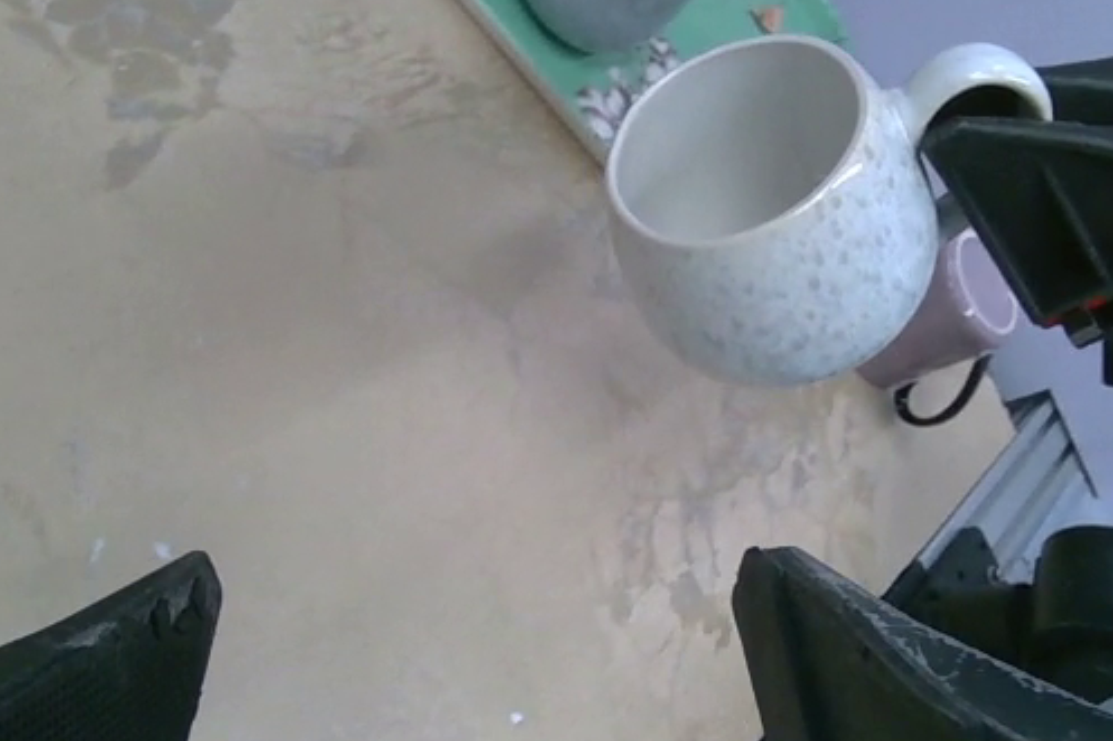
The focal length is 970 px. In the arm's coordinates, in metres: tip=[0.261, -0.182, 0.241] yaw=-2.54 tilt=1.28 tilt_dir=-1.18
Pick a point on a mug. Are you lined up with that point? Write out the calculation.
Mug: at (767, 180)
Where the gripper would land if lowered vertically: (115, 685)
Error right in the image ≈ 0.123 m
Error up in the image ≈ 0.145 m
Image right, in the arm's axes = (cos(yaw), sin(yaw)) = (cos(-2.54), sin(-2.54)) = (-0.824, -0.566)
Image up, in the arm's axes = (-sin(yaw), cos(yaw)) = (0.566, -0.824)
Move = error right × image right + error up × image up = 0.123 × (-0.824, -0.566) + 0.145 × (0.566, -0.824) = (-0.019, -0.189) m
Goal = tip + move = (0.261, -0.182) + (-0.019, -0.189) = (0.242, -0.371) m
Distance to move = √((-0.019)² + (-0.189)²) = 0.190 m
Lined up (within 0.02 m)? 0.190 ≥ 0.02, so no
